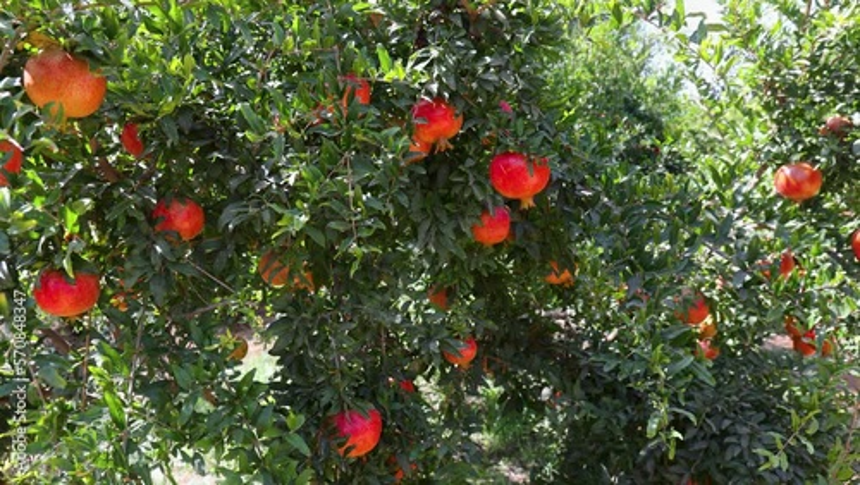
Input: Does the ripe red pomegranate at (64, 83) fit in 4 cm of space side to side? True or false?
Output: false
